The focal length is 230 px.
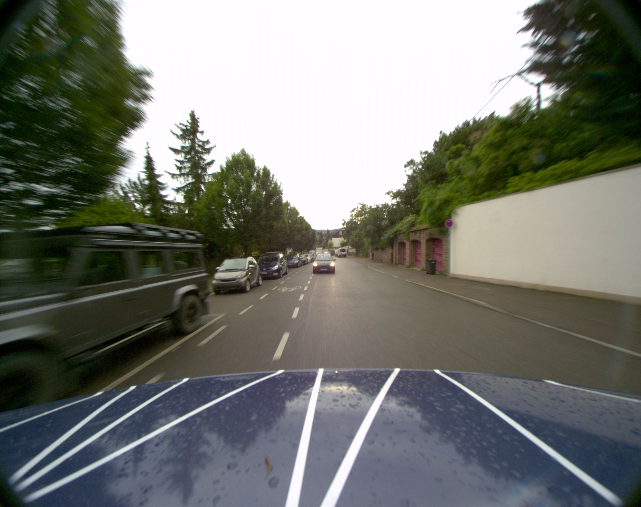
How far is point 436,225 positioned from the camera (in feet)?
41.6

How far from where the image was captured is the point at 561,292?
21.3ft

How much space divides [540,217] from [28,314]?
11.2m

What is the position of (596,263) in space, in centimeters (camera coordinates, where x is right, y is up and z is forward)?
(694, -19, 569)

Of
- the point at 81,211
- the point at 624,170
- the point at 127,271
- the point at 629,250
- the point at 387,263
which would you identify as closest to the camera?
the point at 127,271

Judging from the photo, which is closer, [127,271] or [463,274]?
[127,271]

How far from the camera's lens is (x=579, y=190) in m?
5.99

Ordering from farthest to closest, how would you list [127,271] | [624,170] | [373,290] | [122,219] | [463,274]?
[122,219] → [463,274] → [373,290] → [624,170] → [127,271]

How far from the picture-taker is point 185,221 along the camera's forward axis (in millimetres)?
17483

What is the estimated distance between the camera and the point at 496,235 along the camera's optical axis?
8829mm

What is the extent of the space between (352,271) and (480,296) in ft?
39.3

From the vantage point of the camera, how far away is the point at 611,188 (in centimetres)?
533

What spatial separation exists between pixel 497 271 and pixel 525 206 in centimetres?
263

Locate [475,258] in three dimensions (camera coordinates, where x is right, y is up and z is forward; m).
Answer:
(6.89, -0.09, 10.09)

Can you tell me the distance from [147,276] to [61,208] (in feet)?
7.93

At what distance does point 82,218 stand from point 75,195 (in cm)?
110

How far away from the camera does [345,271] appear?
1965 centimetres

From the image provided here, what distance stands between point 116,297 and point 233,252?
2093cm

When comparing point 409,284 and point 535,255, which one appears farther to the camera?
point 409,284

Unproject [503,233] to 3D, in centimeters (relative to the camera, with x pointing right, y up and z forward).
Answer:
(687, 84, 849)

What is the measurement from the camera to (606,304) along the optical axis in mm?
5497

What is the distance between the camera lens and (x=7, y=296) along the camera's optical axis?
260 centimetres

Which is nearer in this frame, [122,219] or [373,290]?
[373,290]
